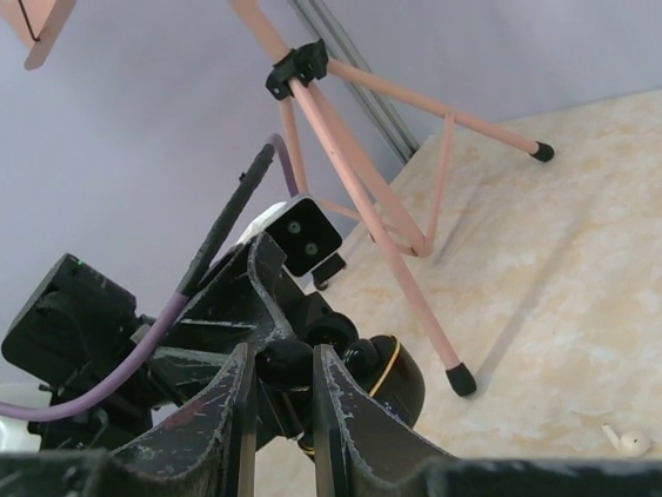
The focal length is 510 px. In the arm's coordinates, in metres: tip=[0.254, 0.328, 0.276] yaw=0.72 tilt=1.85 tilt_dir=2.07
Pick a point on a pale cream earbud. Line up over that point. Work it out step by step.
Pale cream earbud: pixel (633, 444)
Spot straight below the gripper: (288, 356)
Gap right in the picture ~ 0.081 m
Gap up in the picture ~ 0.107 m, ignoring height (the point only appears below the landing spot because of the viewpoint)
Picture right, in the arm's axes = (cos(yaw), sin(yaw)) = (cos(0.72), sin(0.72)) = (0.752, 0.659)
Picture up, in the arm's axes = (-sin(yaw), cos(yaw)) = (-0.659, 0.752)
Move = gap right * picture right + gap up * picture up = 0.081 * (0.752, 0.659) + 0.107 * (-0.659, 0.752) = (-0.010, 0.134) m
Target = tip + move = (0.254, 0.328) + (-0.010, 0.134) = (0.244, 0.462) m
Distance to move = sqrt((-0.010)**2 + 0.134**2) = 0.134 m
Lined up already (within 0.02 m)? 0.134 >= 0.02, so no
